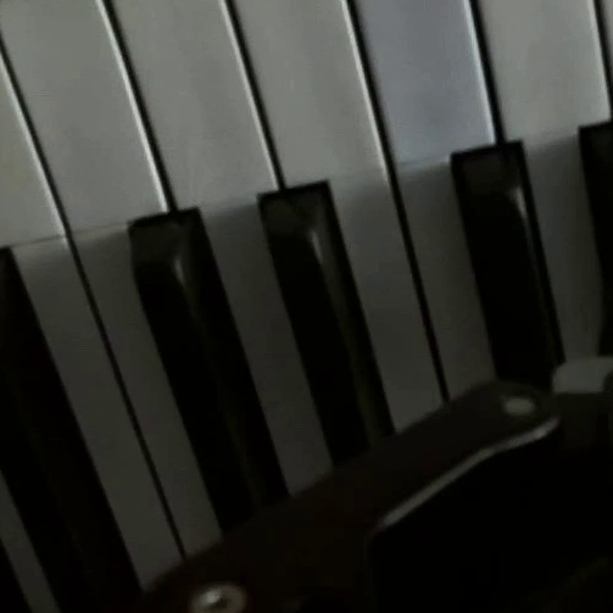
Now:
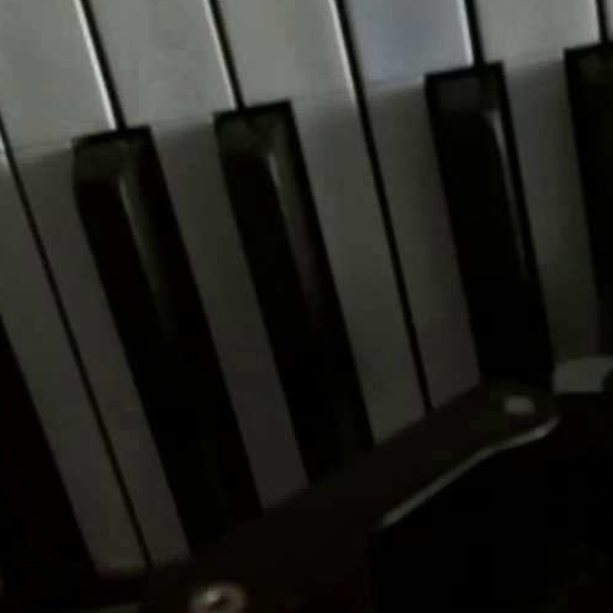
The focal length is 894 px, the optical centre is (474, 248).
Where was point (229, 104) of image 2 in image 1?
[272, 186]
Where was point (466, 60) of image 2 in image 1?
[488, 140]
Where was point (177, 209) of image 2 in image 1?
[225, 282]
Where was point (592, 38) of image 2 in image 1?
[604, 116]
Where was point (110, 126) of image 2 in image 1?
[162, 209]
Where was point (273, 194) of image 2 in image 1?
[316, 269]
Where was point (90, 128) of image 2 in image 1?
[144, 212]
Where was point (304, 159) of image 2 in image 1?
[341, 233]
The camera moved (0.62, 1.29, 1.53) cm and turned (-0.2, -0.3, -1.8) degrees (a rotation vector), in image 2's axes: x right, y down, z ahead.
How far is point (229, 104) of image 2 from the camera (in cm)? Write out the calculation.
Match in image 1: (272, 186)
Lens distortion: small
With the camera's turn undone = (272, 186) rotated by (0.2, 0.3, 1.8) degrees = (279, 177)
Shift in y = 177 − 104 = 73 px
Pixels from centre = 177 − 248 = -71 px
Depth = (focal length × move down − pixels from centre × move ahead) ÷ shift = (894 × 1.29 − (-71) × 1.53) ÷ 73 = (1153.26 − (-108.63)) ÷ 73 = 1261.89 ÷ 73 = 17.3 cm
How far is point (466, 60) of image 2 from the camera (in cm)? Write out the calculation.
Match in image 1: (488, 140)
Lens distortion: small
With the camera's turn undone = (488, 140) rotated by (0.2, 0.3, 1.8) degrees = (496, 137)
Shift in y = 137 − 60 = 77 px
Pixels from centre = 137 − 248 = -111 px
Depth = (focal length × move down − pixels from centre × move ahead) ÷ shift = (894 × 1.29 − (-111) × 1.53) ÷ 77 = (1153.26 − (-169.83)) ÷ 77 = 1323.09 ÷ 77 = 17.2 cm
